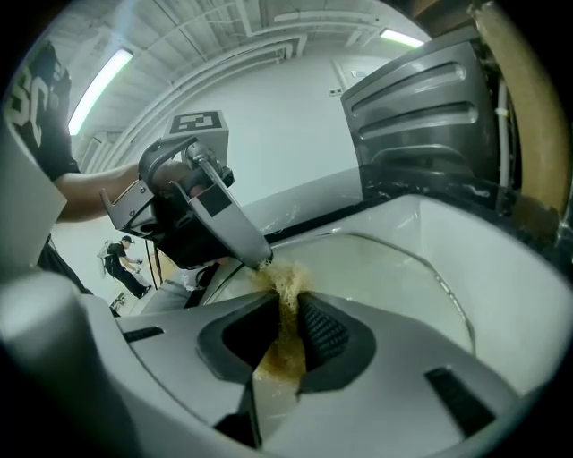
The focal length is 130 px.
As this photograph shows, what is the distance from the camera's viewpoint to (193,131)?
9.4 centimetres

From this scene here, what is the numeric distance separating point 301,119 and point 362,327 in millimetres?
643

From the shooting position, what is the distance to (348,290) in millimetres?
164

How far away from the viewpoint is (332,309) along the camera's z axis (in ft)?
0.236

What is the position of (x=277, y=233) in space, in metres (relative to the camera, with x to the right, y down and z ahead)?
(-0.014, 0.008, 0.171)

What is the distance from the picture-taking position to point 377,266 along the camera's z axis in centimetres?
16.8

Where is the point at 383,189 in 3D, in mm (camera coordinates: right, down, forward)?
(144, -57, 177)

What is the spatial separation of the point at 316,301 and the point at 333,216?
11.2 centimetres

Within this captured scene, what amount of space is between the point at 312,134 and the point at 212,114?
1.598 feet

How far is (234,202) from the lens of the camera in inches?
3.92

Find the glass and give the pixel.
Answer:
(394,268)

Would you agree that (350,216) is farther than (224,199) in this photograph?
Yes

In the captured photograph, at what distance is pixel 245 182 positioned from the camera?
521 mm

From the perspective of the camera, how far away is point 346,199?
0.615ft

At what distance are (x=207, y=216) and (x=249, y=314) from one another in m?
0.072

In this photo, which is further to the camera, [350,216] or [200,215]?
[350,216]

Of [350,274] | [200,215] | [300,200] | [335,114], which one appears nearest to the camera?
[200,215]

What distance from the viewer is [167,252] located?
119 mm
